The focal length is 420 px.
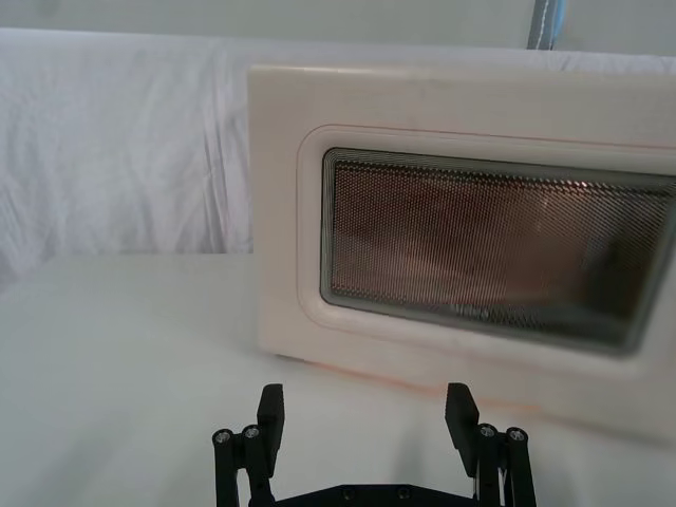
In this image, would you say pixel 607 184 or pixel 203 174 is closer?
pixel 607 184

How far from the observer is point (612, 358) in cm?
30.8

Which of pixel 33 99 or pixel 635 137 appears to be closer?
pixel 635 137

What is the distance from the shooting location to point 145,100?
60.5 cm

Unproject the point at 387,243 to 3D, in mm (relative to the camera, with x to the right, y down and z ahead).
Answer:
(36, -9, 328)

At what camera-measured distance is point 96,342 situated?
1.373ft

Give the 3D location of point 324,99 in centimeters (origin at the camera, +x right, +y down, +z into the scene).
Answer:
(-1.2, -10.9, 29.5)

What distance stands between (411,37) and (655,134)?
0.718 metres

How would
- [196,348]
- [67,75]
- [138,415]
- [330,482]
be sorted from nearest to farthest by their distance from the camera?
[330,482], [138,415], [196,348], [67,75]

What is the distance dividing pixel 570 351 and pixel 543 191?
12.7 centimetres

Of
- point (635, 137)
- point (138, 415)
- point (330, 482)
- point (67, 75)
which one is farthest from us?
point (67, 75)

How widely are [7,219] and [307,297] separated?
56.8cm

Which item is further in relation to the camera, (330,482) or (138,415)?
(138,415)

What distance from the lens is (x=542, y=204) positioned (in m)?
0.280

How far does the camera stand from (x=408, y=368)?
36.7 cm

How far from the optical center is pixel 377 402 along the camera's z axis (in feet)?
1.131

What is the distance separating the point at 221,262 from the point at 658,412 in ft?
1.699

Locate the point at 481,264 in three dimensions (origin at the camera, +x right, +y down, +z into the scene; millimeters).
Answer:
(104, 8, 311)

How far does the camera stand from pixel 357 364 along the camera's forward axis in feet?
1.242

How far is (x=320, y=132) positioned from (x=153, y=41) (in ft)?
1.419

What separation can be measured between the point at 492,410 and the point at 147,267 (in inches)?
18.75

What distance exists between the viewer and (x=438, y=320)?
34.0 centimetres

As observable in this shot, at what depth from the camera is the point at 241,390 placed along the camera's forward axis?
360 millimetres
